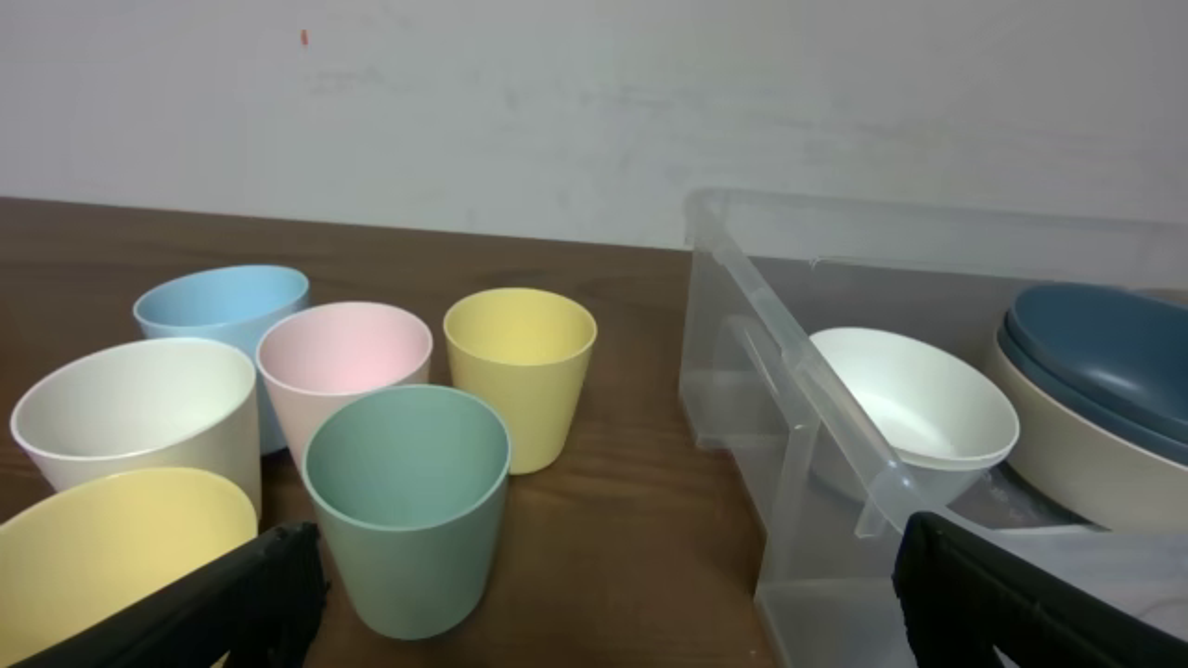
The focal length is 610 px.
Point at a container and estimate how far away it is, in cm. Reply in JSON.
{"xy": [810, 262], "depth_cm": 38.3}
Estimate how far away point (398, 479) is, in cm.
27.1
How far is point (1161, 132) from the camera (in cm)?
57.1
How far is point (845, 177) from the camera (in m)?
0.591
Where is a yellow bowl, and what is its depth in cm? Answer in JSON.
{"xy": [142, 526], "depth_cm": 20.7}
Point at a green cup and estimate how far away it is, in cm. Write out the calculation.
Pixel: (405, 461)
Endpoints: (382, 390), (462, 619)
Size in the image = √((462 - 382)² + (619 - 390)²) = 243 px
Actual size ≈ 10.1 cm
Depth = focal length · actual size / size in the image = 610 · 10.1 / 243 = 25.4 cm
